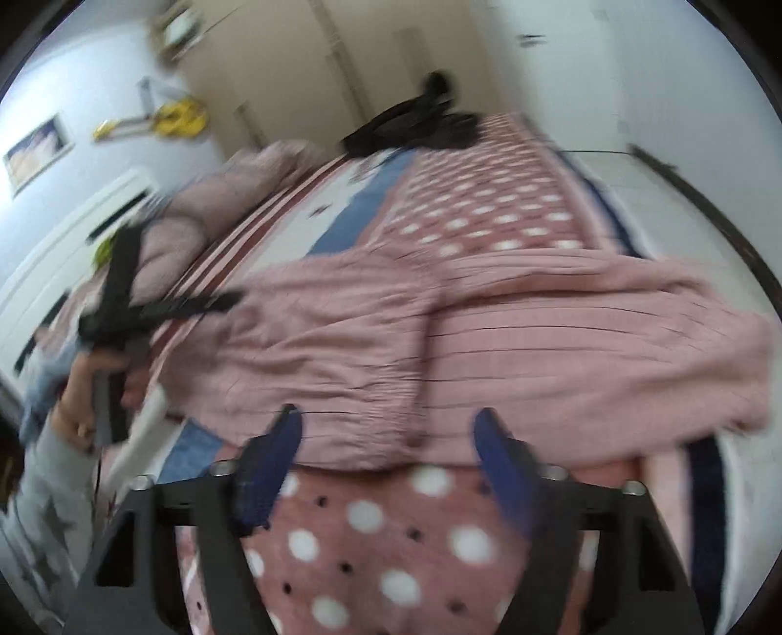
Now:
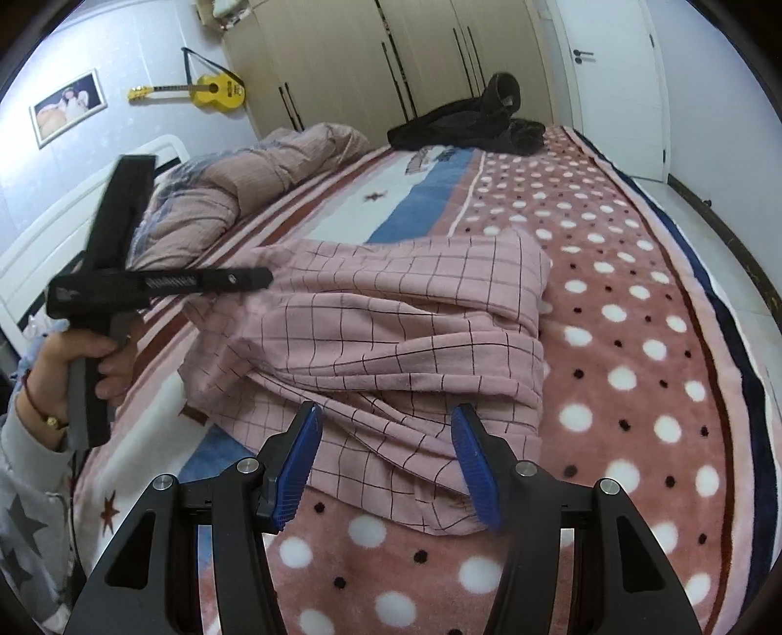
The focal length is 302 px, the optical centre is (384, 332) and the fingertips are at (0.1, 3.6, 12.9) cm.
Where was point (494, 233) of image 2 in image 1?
[412, 230]
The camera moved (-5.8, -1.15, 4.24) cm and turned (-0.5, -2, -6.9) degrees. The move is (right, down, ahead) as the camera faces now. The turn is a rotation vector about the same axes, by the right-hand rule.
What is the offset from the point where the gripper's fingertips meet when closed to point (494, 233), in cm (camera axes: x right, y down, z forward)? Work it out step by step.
In image 1: (412, 230)
Lens distortion: too large to triangulate
Estimated depth ≈ 29.8 cm
Right of the camera ≈ 11.9 cm
Down from the camera ≈ -10.7 cm
Offset = (right, down, depth) − fingertips = (11.9, -10.7, 29.8) − (0.1, 3.6, 12.9) = (11.8, -14.3, 16.9) cm
Between the fingers? no
